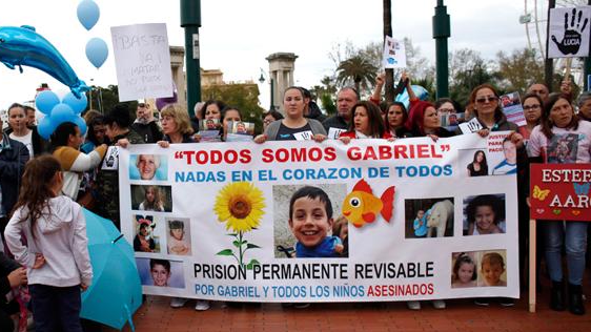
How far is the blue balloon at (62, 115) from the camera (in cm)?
587.1
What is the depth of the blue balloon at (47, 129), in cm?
604.3
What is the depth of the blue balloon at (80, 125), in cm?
619.1
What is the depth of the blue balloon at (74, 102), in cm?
648.0
